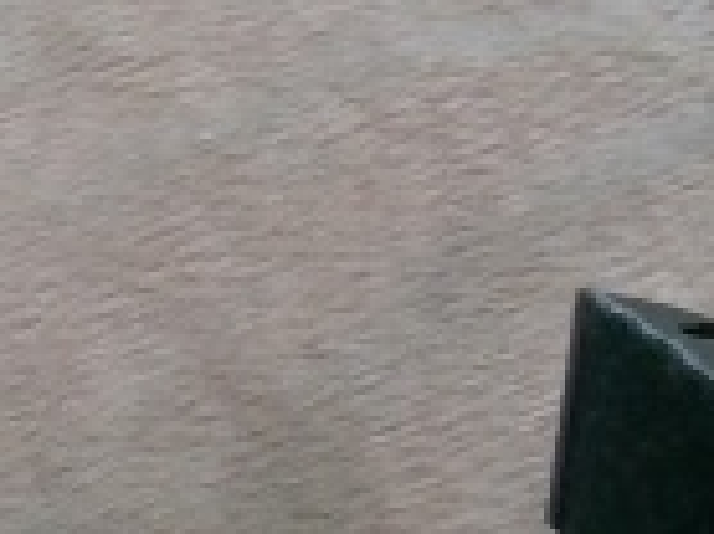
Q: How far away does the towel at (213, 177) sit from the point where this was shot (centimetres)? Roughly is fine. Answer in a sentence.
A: From the lens, the towel at (213, 177) is about 20 cm away.
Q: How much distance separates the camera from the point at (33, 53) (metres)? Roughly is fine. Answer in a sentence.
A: The point at (33, 53) is at a depth of 0.21 m.
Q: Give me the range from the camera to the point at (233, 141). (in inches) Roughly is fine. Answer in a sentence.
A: Along the camera's viewing axis, the point at (233, 141) is 8 in out.
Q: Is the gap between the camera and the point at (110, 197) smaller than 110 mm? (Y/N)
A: N
